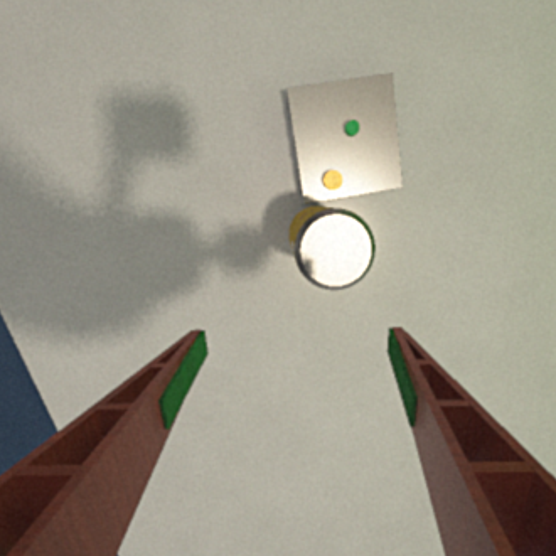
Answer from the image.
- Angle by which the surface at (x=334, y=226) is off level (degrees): 0 degrees
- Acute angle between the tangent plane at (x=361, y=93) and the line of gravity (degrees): 90 degrees
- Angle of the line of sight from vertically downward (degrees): 11 degrees
